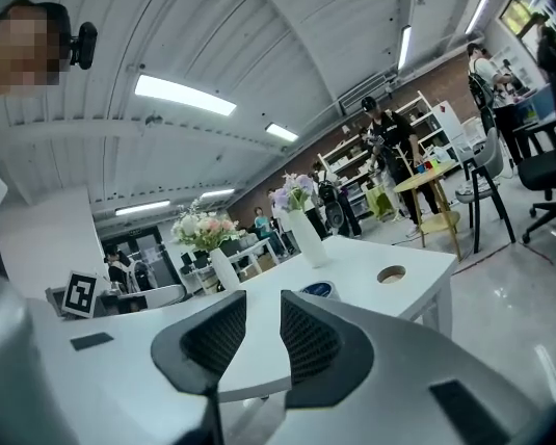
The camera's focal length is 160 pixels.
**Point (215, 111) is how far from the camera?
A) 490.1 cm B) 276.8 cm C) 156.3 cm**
C

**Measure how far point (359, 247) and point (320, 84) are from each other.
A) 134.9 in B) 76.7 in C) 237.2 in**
A

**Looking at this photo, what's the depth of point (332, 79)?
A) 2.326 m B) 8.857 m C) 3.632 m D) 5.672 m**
A

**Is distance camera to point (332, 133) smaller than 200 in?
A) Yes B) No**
A

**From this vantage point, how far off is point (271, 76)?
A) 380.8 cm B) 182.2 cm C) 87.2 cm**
B

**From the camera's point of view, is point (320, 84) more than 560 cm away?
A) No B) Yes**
A

